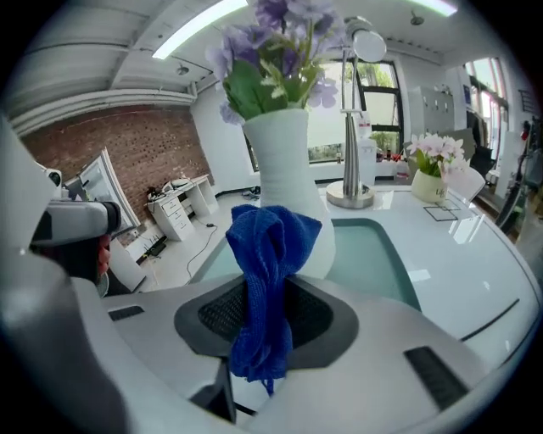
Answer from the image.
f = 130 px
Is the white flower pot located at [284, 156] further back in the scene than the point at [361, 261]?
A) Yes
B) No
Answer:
B
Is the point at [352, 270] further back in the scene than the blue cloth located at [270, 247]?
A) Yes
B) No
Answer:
A
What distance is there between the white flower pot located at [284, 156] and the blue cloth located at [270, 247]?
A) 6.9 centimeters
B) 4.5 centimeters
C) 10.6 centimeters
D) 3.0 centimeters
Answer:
A
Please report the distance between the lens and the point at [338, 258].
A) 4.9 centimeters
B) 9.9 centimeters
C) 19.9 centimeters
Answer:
C
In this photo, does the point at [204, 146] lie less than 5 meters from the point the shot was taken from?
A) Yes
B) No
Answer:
A
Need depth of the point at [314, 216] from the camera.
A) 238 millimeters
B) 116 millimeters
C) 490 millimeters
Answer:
B
